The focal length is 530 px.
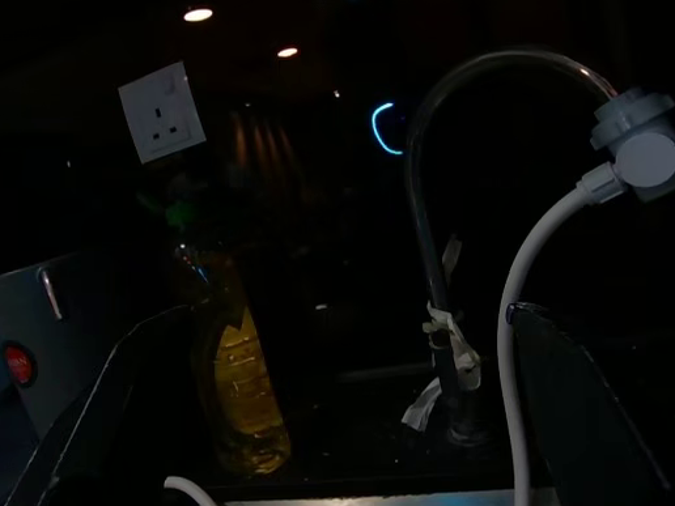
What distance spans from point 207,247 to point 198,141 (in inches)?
4.64

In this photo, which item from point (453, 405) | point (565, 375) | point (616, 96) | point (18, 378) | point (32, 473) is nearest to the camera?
point (32, 473)

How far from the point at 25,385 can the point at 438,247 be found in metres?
0.40

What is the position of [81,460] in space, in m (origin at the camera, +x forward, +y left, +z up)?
(0.064, 0.032, -0.026)

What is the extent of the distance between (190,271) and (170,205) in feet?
0.20

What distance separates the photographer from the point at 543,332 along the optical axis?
0.10 m

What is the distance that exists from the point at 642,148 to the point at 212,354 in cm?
38.0

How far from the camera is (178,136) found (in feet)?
1.71

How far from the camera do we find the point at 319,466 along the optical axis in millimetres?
478

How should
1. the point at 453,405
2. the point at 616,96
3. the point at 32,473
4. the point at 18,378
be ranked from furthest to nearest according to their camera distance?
1. the point at 18,378
2. the point at 453,405
3. the point at 616,96
4. the point at 32,473

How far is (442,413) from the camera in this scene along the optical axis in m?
0.42

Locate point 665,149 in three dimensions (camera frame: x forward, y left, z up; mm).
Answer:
(270, -165, 52)

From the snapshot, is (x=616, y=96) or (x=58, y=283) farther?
(x=58, y=283)

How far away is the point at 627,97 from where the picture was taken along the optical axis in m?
0.29

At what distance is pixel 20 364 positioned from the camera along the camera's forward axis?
459mm

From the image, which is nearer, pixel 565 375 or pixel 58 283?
pixel 565 375

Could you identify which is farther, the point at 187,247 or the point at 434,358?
the point at 187,247

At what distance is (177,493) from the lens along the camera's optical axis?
1.591ft

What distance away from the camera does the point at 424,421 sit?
411mm

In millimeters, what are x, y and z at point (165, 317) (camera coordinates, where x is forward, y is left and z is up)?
(95, 32, -12)

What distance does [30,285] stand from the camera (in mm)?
450

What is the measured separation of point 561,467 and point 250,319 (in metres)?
0.40

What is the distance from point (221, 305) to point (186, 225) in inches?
3.12
